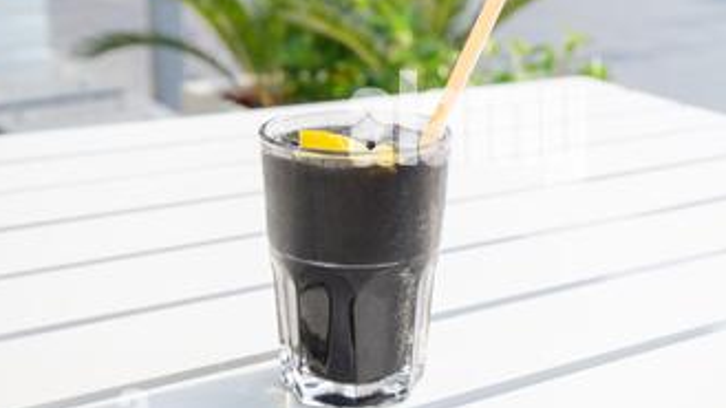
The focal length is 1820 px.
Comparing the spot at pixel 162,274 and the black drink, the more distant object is the spot at pixel 162,274.
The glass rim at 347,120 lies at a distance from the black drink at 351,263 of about 100 mm.
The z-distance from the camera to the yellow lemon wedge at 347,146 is 811 mm.
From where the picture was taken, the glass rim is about 879 mm away.
